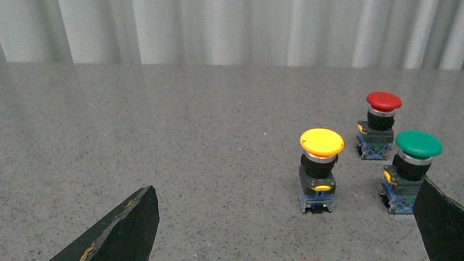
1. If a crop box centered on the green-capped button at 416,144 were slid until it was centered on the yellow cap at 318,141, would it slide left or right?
Left
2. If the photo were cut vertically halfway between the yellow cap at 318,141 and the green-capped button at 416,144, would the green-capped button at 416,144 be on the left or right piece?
Right
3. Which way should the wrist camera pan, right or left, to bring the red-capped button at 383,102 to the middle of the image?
Right
